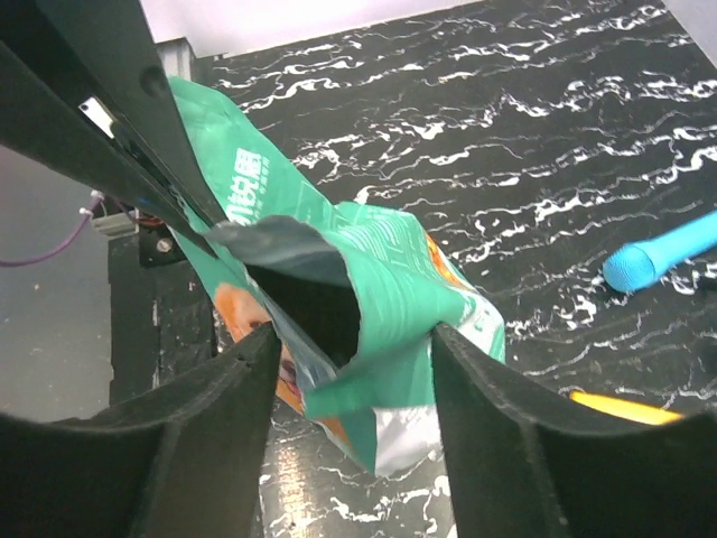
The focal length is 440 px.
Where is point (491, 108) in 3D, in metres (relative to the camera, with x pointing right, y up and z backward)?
(0.185, 0.231, -0.612)

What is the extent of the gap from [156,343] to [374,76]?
47.9 cm

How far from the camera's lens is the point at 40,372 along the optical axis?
504mm

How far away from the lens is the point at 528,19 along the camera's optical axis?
2.225 ft

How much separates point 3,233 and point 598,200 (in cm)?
78.3

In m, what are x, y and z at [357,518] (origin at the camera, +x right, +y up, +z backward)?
(-0.001, -0.234, -0.417)

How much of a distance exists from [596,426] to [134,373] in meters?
0.527

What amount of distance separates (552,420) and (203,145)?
17.0 cm

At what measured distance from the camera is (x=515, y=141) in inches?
22.98

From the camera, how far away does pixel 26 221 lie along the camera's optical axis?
59.6 cm

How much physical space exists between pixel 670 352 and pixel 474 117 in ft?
1.229

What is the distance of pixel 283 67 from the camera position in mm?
679

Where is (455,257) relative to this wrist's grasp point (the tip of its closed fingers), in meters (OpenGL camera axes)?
(0.116, 0.039, -0.374)

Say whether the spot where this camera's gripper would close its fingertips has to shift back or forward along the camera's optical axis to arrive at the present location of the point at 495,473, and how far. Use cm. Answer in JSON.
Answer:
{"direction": "back", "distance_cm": 7.1}

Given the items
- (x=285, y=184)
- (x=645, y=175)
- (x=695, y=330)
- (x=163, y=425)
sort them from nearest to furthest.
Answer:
(x=163, y=425)
(x=285, y=184)
(x=695, y=330)
(x=645, y=175)

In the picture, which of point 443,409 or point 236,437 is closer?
point 236,437

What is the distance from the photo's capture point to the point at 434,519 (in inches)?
16.21

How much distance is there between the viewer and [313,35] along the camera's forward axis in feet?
2.313

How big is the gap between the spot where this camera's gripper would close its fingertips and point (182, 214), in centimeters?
7.6

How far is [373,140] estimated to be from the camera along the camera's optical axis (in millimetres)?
604

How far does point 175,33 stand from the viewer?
0.710 m

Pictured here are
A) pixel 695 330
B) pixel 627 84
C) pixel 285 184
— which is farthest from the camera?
pixel 627 84

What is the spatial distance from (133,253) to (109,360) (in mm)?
138

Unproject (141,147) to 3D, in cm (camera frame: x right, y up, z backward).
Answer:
(-6.9, 4.0, -13.8)

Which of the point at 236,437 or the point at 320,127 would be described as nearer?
the point at 236,437

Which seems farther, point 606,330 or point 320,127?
point 320,127

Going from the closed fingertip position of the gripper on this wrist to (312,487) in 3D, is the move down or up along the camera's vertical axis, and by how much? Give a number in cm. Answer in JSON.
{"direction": "down", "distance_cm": 19.1}
